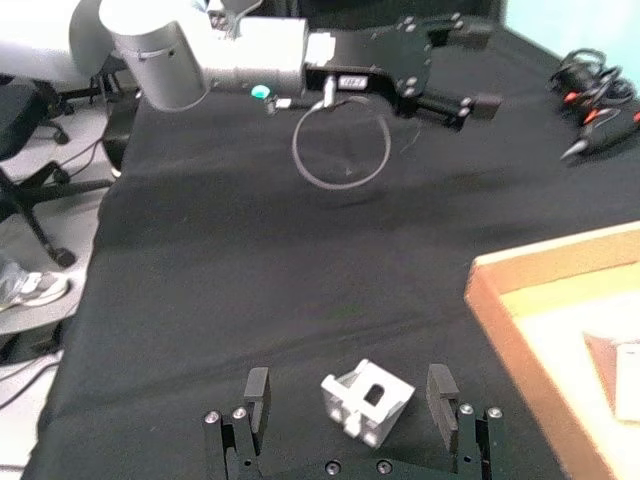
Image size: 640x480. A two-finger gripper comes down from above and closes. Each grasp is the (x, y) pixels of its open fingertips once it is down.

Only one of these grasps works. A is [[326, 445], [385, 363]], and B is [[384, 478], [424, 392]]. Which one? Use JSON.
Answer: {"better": "A", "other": "slips"}

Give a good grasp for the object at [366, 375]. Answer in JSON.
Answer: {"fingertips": [[327, 368], [415, 429]]}

